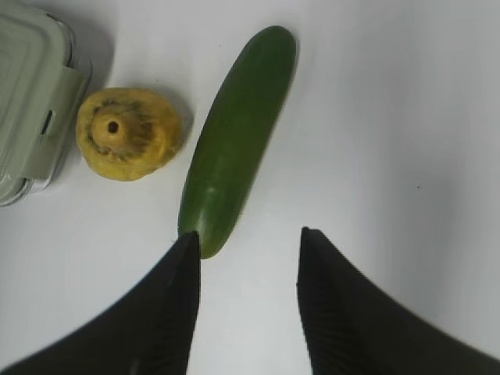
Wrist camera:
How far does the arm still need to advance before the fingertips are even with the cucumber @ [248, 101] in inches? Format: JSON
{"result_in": 6.6}
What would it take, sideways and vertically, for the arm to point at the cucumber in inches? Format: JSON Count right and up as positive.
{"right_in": 0.1, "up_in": 0.3}
